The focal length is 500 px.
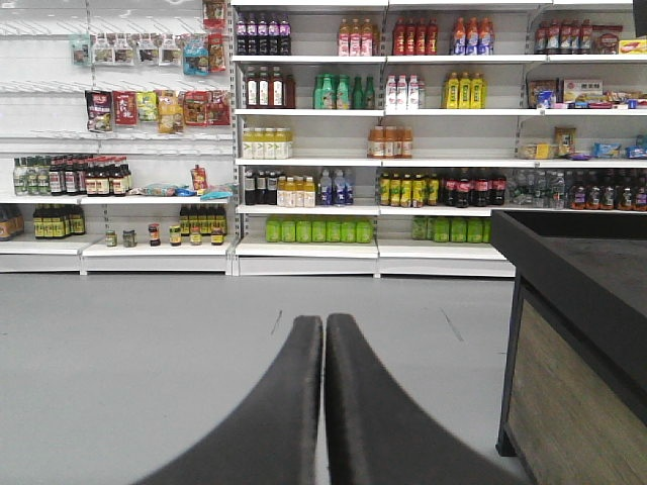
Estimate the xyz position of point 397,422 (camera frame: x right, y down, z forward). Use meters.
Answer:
(0.011, 0.028, 0.073)

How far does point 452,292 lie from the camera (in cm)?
277.2

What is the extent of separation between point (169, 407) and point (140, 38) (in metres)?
2.286

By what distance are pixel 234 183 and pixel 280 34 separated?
0.981 m

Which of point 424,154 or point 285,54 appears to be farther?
point 424,154

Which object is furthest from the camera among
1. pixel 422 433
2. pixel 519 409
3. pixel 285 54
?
pixel 285 54

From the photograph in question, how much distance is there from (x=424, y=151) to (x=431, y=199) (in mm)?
336

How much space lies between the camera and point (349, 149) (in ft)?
10.472

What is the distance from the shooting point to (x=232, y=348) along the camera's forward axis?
211.1 centimetres

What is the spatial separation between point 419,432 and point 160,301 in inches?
105.96

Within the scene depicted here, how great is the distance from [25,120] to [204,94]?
1.159 m

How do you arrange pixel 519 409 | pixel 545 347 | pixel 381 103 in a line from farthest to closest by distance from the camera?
pixel 381 103 > pixel 519 409 > pixel 545 347

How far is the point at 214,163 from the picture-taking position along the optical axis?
3243 millimetres

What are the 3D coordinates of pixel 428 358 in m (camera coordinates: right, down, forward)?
(0.438, 0.534, 2.042)

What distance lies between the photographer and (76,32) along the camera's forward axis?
10.005 feet

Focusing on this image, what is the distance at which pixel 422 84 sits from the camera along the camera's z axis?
2929 millimetres

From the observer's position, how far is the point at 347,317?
0.111 m

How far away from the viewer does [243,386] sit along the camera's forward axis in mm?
1829

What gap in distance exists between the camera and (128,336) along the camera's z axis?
2.204 metres

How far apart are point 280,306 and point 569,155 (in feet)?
6.355

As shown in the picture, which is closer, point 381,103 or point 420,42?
point 420,42

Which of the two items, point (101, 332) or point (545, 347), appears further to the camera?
point (101, 332)

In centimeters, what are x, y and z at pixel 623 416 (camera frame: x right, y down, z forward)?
(52.6, 32.9, 87.4)
